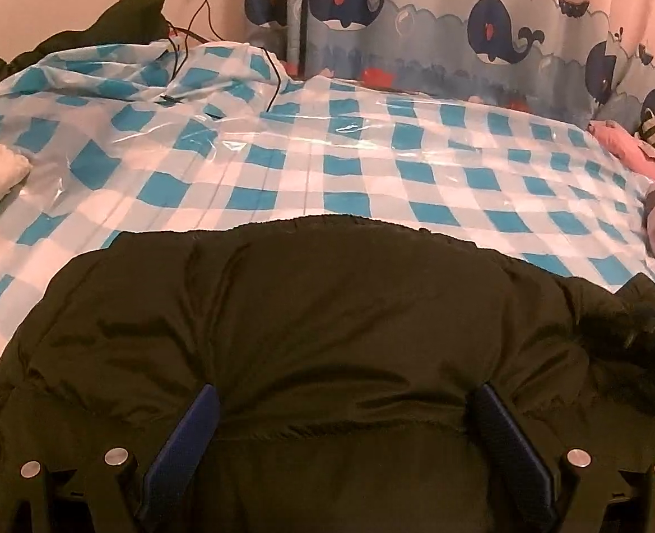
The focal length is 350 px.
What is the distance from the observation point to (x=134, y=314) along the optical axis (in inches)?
5.04

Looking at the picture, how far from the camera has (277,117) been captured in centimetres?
54.0

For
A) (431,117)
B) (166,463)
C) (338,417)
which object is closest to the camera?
(166,463)

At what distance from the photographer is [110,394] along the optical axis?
0.110 m

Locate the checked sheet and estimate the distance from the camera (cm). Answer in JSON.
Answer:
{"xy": [403, 161], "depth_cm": 53.2}

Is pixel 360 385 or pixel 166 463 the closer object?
pixel 166 463

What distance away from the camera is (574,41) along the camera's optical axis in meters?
0.708

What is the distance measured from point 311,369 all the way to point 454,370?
0.051 m

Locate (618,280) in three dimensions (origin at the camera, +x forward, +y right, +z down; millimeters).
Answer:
(326, 369, 9)

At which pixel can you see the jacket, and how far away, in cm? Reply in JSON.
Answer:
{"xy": [291, 318], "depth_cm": 12.5}

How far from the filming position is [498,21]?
762mm

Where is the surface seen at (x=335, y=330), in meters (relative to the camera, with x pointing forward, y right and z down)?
(0.120, 0.003, 0.022)

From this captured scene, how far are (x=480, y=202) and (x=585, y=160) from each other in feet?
1.416

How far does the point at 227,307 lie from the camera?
0.433 ft

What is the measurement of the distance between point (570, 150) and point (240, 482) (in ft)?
2.846

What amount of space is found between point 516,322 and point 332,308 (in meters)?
0.077

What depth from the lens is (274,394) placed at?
0.371 ft

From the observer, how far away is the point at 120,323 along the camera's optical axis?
0.412ft

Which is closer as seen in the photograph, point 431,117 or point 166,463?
point 166,463
